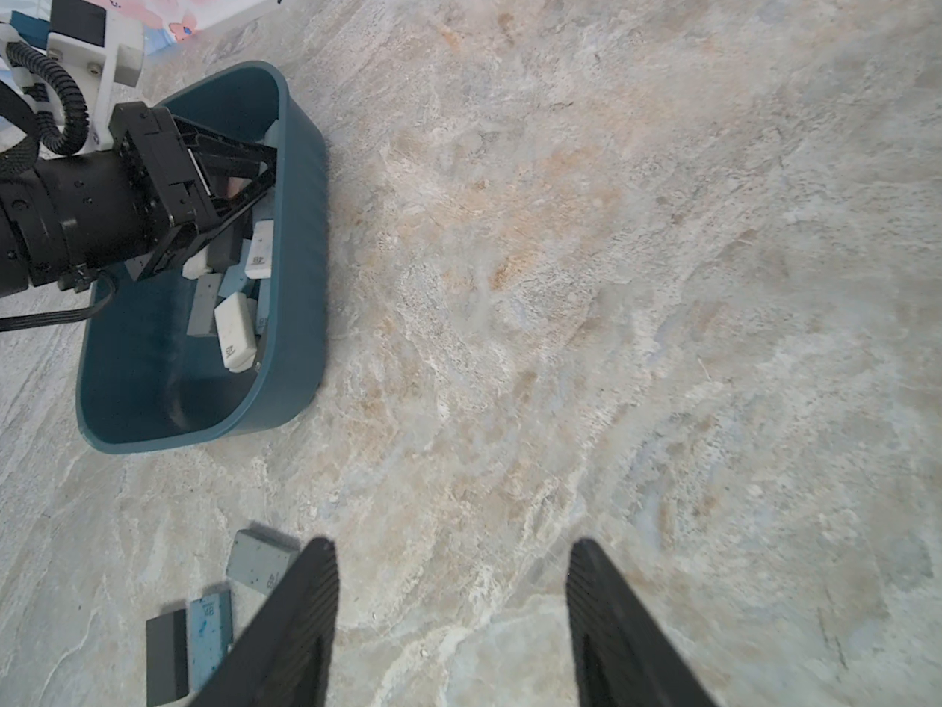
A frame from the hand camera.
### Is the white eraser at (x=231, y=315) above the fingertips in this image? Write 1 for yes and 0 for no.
1

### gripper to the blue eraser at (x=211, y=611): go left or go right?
Left

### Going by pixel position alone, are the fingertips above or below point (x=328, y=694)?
Above

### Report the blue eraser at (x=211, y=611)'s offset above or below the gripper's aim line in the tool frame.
0.216 meters down

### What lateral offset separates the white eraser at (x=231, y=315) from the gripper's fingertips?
0.157 meters to the left

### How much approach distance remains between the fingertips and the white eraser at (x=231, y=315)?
Roughly 0.238 meters

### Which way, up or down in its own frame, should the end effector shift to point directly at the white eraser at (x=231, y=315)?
Down

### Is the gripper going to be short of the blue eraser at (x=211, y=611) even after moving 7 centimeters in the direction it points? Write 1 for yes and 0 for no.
1

